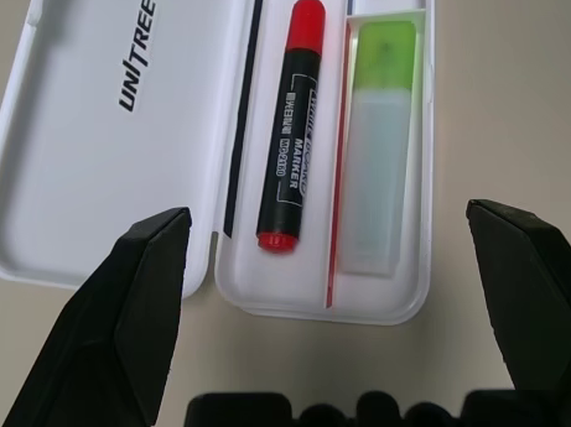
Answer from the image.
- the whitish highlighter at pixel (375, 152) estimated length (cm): 11.3
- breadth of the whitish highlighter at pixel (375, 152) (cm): 2.5
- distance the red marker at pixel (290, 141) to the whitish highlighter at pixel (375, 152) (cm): 3.7
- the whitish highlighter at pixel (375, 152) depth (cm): 20.8
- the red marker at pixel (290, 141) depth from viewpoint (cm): 21.0
